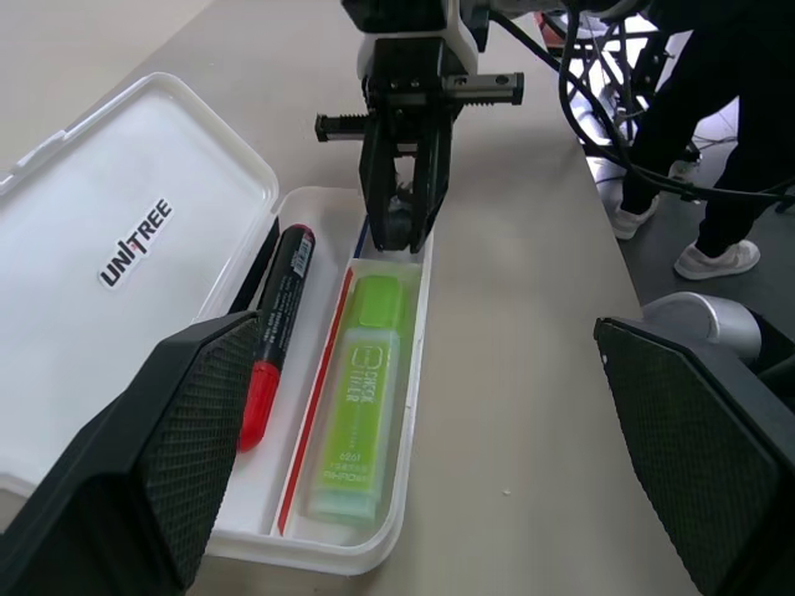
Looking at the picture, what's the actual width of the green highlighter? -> Around 0.025 m across.
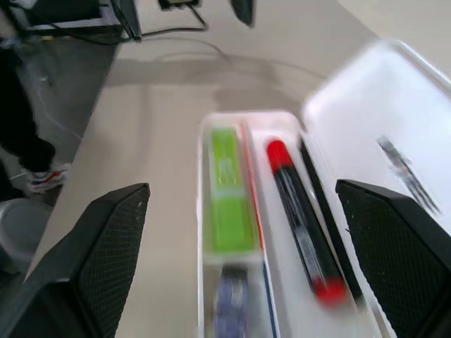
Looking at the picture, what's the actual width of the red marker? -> Around 0.017 m across.
